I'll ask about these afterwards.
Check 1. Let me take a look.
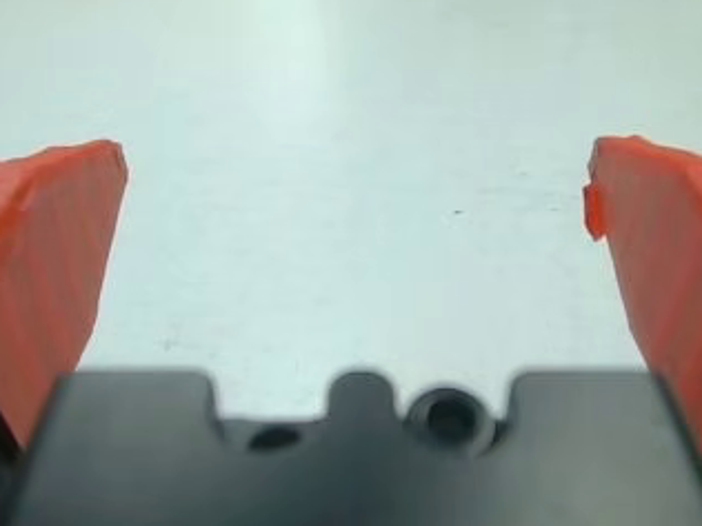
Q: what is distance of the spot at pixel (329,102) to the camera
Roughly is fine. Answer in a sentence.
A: It's about 15 in away.
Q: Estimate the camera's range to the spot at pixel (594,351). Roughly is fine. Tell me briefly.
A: Around 8 in.
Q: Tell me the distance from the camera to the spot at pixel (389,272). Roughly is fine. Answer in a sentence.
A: It's 10 in away.
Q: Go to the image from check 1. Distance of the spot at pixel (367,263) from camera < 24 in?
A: Yes
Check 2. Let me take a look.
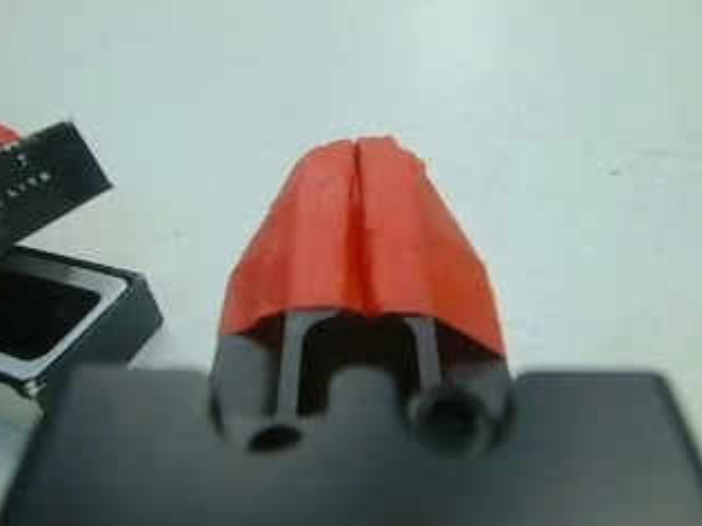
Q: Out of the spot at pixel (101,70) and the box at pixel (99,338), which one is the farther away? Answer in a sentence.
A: The spot at pixel (101,70) is farther.
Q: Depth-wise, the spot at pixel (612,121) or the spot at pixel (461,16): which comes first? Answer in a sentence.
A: It looks like the spot at pixel (612,121) is nearer.
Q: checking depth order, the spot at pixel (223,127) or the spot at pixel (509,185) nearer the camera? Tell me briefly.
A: Closer: the spot at pixel (509,185)
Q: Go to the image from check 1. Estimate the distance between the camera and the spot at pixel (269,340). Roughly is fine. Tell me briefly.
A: Roughly 9 in.
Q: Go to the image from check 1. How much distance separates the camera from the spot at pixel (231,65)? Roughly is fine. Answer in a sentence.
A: It's about 18 in away.
